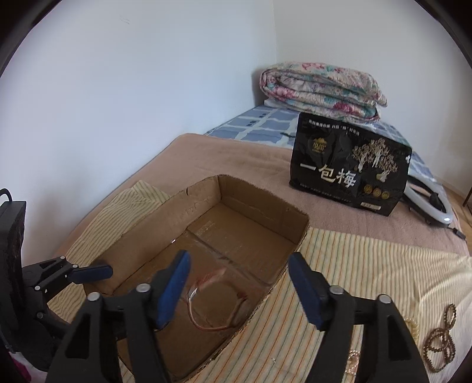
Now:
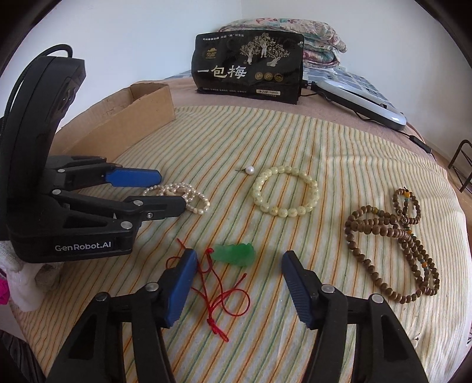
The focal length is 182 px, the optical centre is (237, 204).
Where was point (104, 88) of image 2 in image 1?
[147, 140]
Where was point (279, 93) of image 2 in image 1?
[379, 208]
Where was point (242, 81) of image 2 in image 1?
[349, 190]
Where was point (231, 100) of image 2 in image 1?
[338, 212]
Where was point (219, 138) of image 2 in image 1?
[361, 291]
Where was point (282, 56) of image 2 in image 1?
[391, 169]
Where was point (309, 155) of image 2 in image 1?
[413, 299]
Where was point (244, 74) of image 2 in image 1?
[353, 182]
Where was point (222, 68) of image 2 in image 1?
[331, 170]
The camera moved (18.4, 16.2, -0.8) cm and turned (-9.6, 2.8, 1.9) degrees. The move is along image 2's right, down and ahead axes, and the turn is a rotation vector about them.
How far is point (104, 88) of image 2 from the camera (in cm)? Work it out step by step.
Match in image 1: (147, 140)
Lens distortion: too large to triangulate
Estimated depth: about 41.2 cm
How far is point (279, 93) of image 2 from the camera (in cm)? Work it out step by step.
Match in image 1: (379, 208)
Lens distortion: too large to triangulate
Estimated depth: about 29.2 cm
